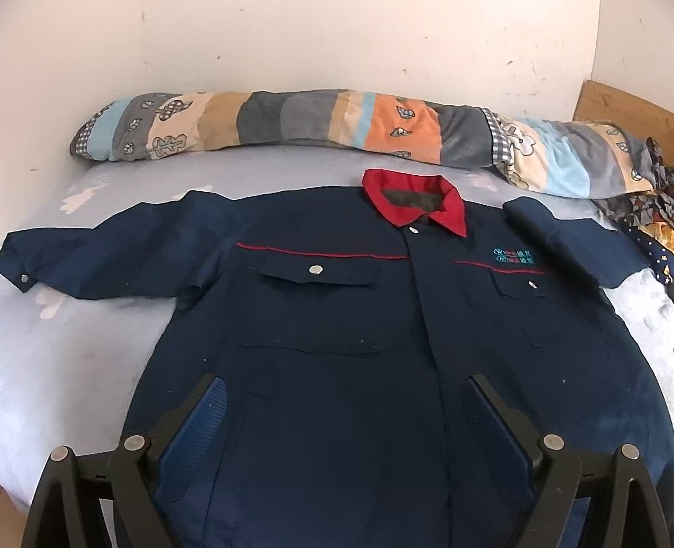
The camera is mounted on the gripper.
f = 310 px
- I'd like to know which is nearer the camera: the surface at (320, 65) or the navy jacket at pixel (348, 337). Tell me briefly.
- The navy jacket at pixel (348, 337), it seems.
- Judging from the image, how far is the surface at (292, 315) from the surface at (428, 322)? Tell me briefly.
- Just about 13.3 centimetres.
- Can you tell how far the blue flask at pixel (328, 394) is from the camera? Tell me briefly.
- This photo doesn't show any blue flask.
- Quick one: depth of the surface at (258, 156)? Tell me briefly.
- Close to 68.0 centimetres.
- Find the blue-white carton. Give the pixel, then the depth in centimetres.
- I can't spot any blue-white carton.
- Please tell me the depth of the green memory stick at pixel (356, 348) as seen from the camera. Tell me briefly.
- I can't find the green memory stick in this picture.
